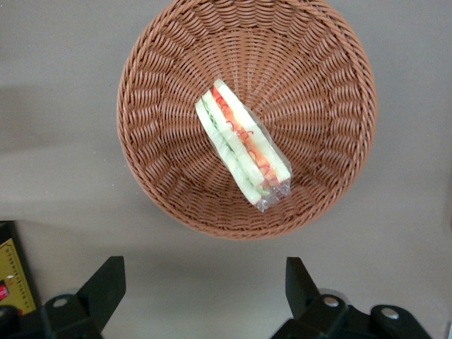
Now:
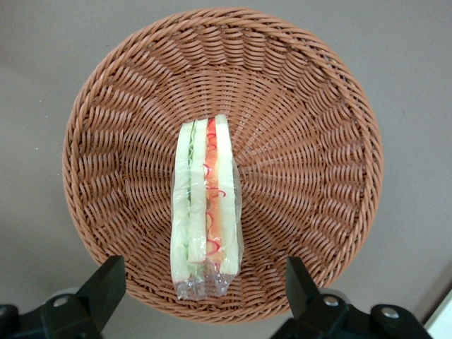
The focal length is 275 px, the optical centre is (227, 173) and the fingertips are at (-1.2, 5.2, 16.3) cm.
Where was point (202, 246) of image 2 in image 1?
[257, 171]
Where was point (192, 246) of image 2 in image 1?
[251, 175]
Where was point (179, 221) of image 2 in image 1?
[234, 167]
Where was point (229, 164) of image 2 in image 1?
[243, 111]
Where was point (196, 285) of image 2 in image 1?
[268, 197]
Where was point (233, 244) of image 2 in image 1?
[276, 159]
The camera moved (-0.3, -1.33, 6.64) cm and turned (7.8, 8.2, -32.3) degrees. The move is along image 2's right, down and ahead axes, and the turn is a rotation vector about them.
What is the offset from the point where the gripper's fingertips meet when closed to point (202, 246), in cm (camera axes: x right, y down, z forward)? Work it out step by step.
In image 1: (257, 171)
Lens distortion: small
With the camera's turn undone = (257, 171) rotated by (-7.8, -8.2, 32.3) degrees = (206, 212)
Parallax in y = 212 − 246 = -34 px
Pixels from centre = 212 − 173 = 39 px
Depth = (focal length × move down − pixels from centre × move ahead) / parallax = (275 × (-1.33) − 39 × 6.64) / (-34) = (-365.75 − 258.96) / (-34) = -624.71 / (-34) = 18.4 cm
Right of the camera = (x − centre x) × depth / focal length = (202 − 227) × 18.4 / 275 = -1.7 cm
Down from the camera = (y − centre y) × depth / focal length = (246 − 173) × 18.4 / 275 = 4.9 cm
Offset = (right, down, depth) − fingertips = (-1.7, 4.9, 18.4) − (-1.2, 5.2, 16.3) = (-0.5, -0.3, 2.1) cm
If I closed now, would that point be between the fingertips? no
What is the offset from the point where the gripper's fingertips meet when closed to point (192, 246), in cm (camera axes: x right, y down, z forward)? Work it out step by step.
In image 1: (251, 175)
Lens distortion: small
With the camera's turn undone = (251, 175) rotated by (-7.8, -8.2, 32.3) degrees = (198, 213)
Parallax in y = 213 − 246 = -33 px
Pixels from centre = 213 − 173 = 40 px
Depth = (focal length × move down − pixels from centre × move ahead) / parallax = (275 × (-1.33) − 40 × 6.64) / (-33) = (-365.75 − 265.6) / (-33) = -631.35 / (-33) = 19.1 cm
Right of the camera = (x − centre x) × depth / focal length = (192 − 227) × 19.1 / 275 = -2.4 cm
Down from the camera = (y − centre y) × depth / focal length = (246 − 173) × 19.1 / 275 = 5.1 cm
Offset = (right, down, depth) − fingertips = (-2.4, 5.1, 19.1) − (-1.2, 5.2, 16.3) = (-1.2, -0.1, 2.8) cm
If I closed now, would that point be between the fingertips? no
